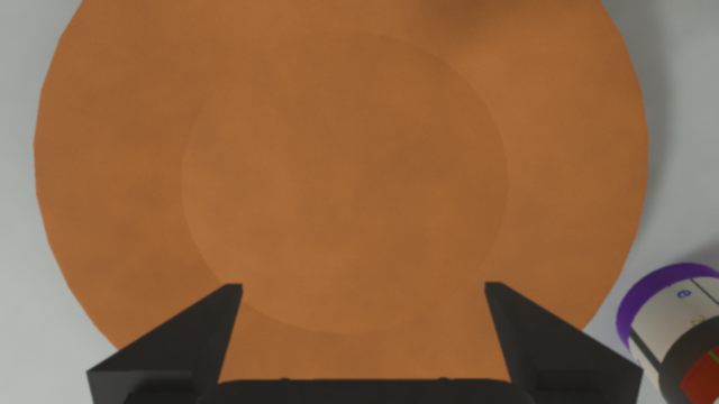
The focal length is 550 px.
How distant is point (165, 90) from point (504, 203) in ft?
0.537

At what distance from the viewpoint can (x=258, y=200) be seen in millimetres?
263

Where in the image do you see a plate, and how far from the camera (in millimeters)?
(340, 173), 259 millimeters

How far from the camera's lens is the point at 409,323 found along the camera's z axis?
0.293 metres

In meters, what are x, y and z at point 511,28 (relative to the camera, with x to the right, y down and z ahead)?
(0.062, -0.071, 0.227)

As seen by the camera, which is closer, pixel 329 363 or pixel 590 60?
pixel 590 60

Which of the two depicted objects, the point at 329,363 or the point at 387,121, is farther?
the point at 329,363

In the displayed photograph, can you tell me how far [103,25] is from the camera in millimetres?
215

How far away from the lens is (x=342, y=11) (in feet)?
0.748

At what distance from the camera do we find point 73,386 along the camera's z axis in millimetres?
308

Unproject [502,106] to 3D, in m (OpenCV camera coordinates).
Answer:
(0.064, -0.043, 0.247)

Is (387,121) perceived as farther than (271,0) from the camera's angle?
Yes

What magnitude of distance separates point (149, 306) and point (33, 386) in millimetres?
100

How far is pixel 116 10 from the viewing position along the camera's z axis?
0.213 meters

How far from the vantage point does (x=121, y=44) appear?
22.0 centimetres

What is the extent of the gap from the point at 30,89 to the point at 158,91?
59 mm

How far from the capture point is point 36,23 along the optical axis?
0.232 m

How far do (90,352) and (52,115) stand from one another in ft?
0.459
